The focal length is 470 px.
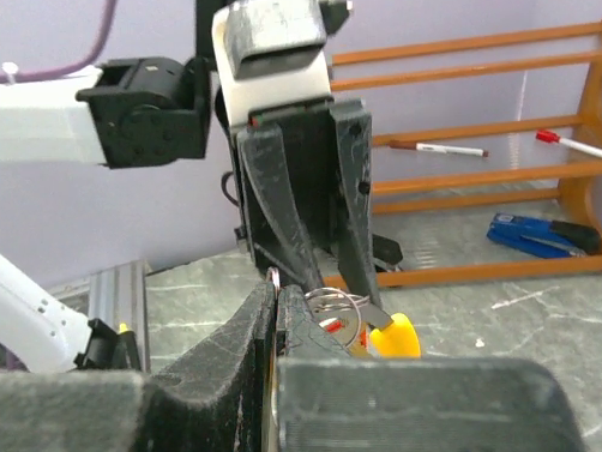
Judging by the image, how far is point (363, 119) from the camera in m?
0.256

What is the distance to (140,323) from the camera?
2.368 feet

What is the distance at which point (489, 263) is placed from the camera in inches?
28.50

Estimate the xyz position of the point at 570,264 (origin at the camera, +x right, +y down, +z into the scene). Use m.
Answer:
(0.384, 0.055, 0.669)

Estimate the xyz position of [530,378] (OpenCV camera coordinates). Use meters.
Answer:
(0.017, 0.011, 0.034)

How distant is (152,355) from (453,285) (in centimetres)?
45.3

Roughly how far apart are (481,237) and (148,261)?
22.63 inches

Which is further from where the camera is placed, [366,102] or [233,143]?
[366,102]

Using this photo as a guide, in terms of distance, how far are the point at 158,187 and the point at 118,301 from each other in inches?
7.80

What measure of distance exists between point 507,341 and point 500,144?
0.284m

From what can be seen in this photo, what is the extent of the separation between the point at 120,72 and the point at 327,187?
16.1cm

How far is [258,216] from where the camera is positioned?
0.277 metres

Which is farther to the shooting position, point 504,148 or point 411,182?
point 504,148

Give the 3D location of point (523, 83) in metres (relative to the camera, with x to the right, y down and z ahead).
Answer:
(0.392, -0.252, 0.833)

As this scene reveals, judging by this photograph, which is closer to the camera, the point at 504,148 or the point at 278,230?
the point at 278,230

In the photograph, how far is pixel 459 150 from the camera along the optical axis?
0.676m

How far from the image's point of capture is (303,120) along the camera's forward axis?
0.838ft

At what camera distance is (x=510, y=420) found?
32 millimetres

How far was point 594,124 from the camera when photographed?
0.677 meters

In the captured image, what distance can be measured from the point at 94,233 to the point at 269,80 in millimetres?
632

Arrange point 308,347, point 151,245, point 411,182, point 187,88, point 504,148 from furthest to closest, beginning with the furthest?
point 151,245 → point 504,148 → point 411,182 → point 187,88 → point 308,347

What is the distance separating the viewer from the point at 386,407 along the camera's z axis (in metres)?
0.032

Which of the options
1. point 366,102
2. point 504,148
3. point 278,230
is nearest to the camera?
point 278,230
